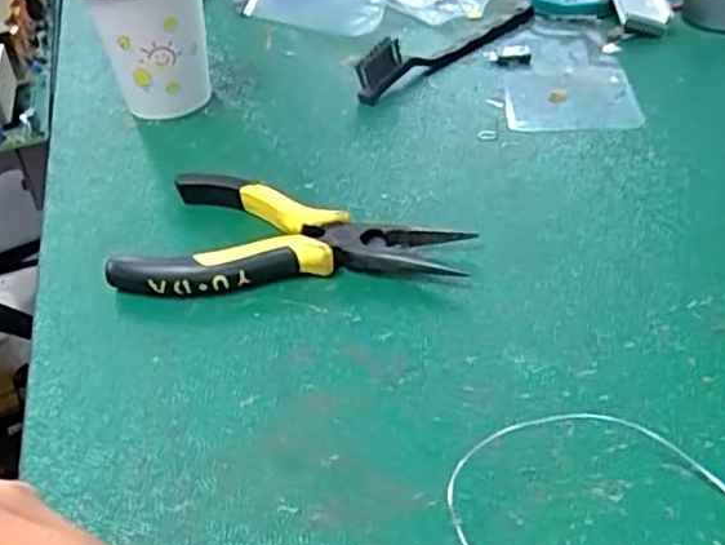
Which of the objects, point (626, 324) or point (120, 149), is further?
point (120, 149)

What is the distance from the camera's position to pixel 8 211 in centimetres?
149.2

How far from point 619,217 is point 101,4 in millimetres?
302

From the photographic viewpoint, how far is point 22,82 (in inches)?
21.11

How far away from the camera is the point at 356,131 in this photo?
44.9 centimetres

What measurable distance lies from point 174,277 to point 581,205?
0.618 feet

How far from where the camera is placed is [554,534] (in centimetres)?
24.0

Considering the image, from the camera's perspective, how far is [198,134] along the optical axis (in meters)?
0.465

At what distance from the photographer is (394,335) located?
12.37 inches

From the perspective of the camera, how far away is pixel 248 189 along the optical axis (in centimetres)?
37.7

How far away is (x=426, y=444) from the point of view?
27.1cm

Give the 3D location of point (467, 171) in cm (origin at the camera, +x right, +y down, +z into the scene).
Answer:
(5.4, -5.2, 40.6)

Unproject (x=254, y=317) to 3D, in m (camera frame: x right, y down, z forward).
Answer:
(-0.044, 0.018, 0.326)

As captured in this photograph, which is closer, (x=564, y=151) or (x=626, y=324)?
(x=626, y=324)

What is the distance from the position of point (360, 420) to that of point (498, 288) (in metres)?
0.088

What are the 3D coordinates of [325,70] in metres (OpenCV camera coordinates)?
(-0.025, -0.136, 0.524)

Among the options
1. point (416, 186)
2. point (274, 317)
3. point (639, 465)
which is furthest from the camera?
point (416, 186)

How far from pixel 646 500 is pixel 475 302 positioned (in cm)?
10.4

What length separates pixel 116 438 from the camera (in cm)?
28.4

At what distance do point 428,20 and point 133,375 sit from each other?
0.377 metres

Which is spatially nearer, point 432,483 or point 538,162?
point 432,483

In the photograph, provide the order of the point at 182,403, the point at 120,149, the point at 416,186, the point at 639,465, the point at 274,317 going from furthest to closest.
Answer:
the point at 120,149 → the point at 416,186 → the point at 274,317 → the point at 182,403 → the point at 639,465

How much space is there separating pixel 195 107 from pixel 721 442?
0.346 meters
